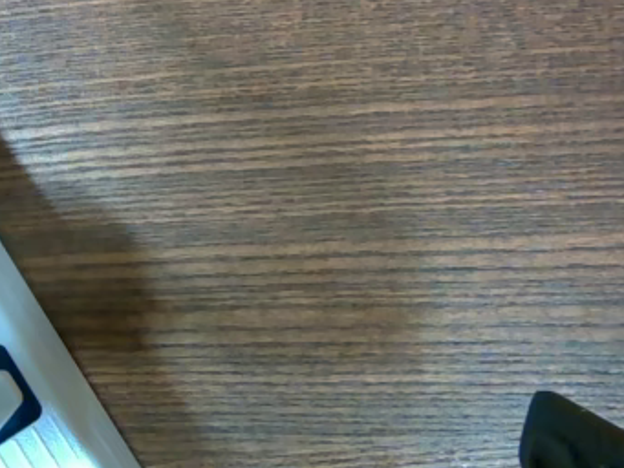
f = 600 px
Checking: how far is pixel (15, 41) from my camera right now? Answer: 11.5 centimeters
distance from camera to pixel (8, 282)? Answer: 10.5 centimeters
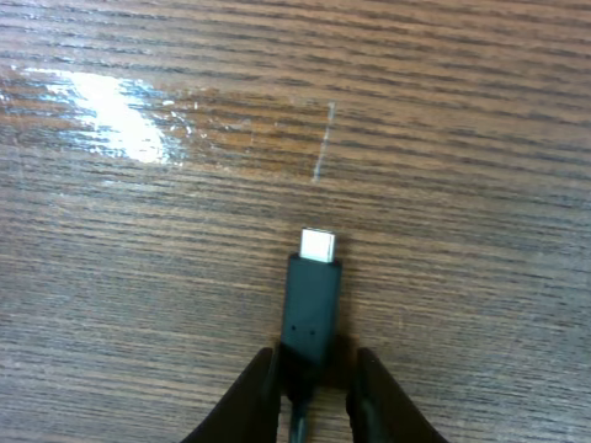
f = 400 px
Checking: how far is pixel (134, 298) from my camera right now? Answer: 9.6 centimeters
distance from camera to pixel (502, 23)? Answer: 8.0 centimeters
